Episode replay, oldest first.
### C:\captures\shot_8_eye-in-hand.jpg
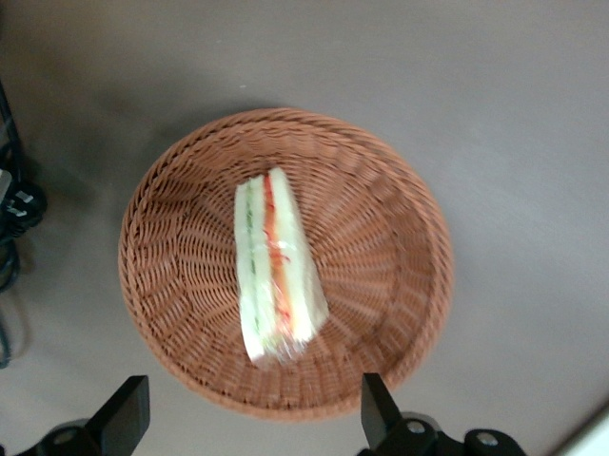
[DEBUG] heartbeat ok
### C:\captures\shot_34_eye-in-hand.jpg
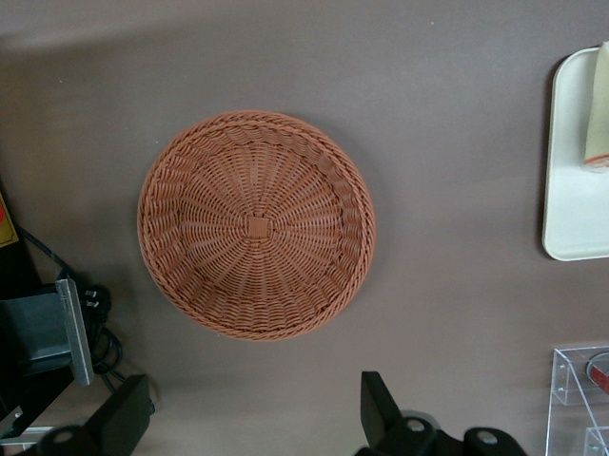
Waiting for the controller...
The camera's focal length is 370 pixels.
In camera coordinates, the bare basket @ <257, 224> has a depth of 498 mm.
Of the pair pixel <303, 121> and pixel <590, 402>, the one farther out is pixel <590, 402>.
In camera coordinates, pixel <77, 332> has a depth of 469 mm.
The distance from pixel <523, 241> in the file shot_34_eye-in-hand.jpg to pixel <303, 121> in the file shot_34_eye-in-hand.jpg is 340 mm.
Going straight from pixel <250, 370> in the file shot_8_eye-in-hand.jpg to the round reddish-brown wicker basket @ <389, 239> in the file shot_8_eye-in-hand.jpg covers 190 mm.
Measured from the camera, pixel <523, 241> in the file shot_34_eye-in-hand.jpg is 503 mm away.
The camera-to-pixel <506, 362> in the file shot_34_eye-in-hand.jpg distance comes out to 547 mm.
